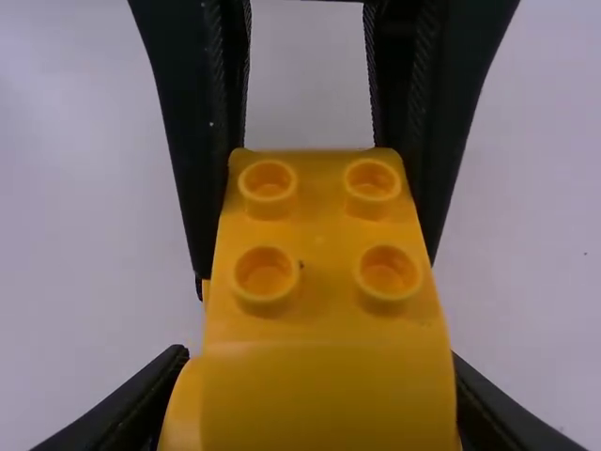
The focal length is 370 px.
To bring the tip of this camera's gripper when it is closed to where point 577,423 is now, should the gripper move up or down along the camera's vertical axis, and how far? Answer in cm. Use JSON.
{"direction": "down", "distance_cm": 1.8}

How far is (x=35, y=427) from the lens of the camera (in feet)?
0.30

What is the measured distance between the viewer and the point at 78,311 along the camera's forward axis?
0.11 metres

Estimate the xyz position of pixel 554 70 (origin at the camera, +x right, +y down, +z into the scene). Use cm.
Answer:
(14.2, -8.9, 20.5)

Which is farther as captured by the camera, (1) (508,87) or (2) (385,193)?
(1) (508,87)

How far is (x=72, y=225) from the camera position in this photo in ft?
0.42

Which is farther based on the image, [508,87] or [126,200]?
[508,87]

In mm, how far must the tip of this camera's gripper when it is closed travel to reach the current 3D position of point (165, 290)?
50

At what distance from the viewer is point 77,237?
0.408 ft

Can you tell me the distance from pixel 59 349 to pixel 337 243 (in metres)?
0.09

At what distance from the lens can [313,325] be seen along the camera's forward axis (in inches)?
2.06

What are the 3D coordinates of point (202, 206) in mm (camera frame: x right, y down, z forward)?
(-18, -4, 68)

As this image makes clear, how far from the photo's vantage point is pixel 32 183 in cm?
13.6

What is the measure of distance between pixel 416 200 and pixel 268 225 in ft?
0.09

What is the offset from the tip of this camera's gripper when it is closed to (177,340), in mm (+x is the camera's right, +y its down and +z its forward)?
(-37, -3, 11)

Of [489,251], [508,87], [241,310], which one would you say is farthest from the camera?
[508,87]

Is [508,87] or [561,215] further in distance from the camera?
[508,87]

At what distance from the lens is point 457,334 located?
0.369ft

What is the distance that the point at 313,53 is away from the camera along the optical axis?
20.0 cm

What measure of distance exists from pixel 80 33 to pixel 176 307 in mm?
177

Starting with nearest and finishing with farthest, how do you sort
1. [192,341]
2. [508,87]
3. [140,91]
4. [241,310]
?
[241,310] < [192,341] < [140,91] < [508,87]

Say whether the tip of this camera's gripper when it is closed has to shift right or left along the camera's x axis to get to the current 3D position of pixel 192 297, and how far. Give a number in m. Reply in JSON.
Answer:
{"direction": "left", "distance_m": 0.035}

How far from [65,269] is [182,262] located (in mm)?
37

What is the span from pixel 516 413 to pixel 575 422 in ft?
0.21

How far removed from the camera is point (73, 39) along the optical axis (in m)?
0.20

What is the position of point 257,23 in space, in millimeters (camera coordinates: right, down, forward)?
(-26, -122, 216)

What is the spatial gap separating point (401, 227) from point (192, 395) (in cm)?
4.9
